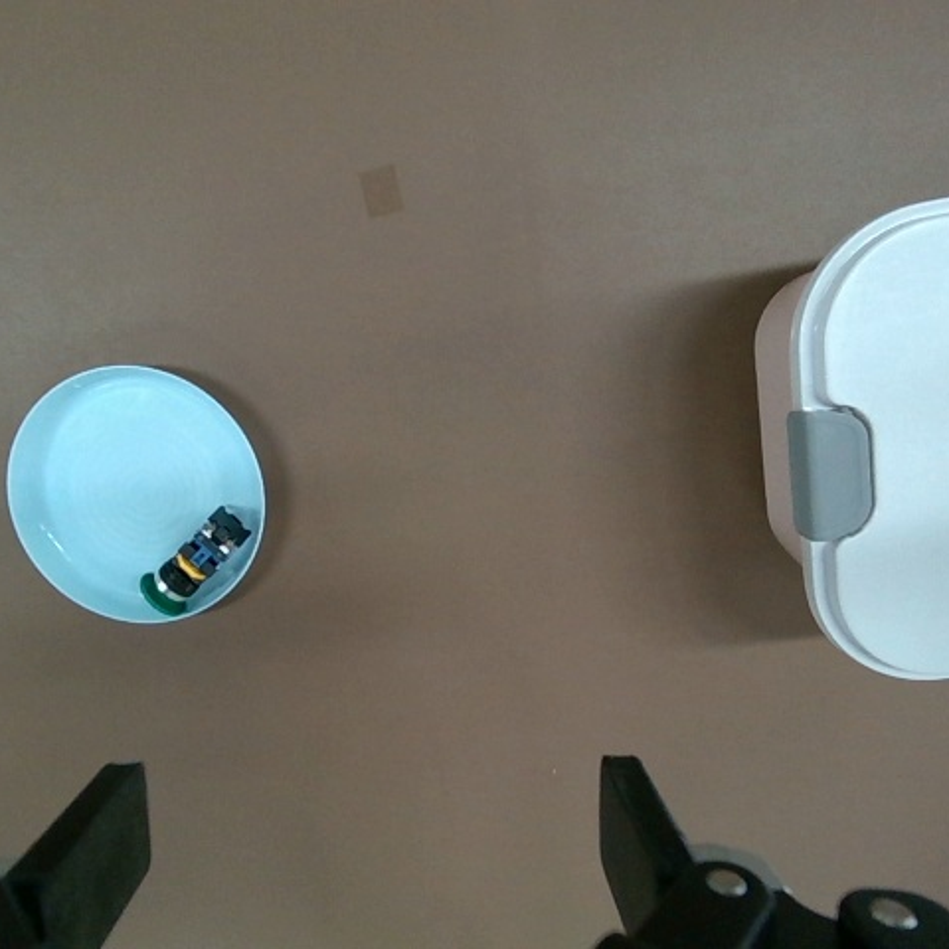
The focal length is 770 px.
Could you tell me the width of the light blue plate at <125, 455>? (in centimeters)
18.3 cm
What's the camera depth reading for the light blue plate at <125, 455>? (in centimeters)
54.3 cm
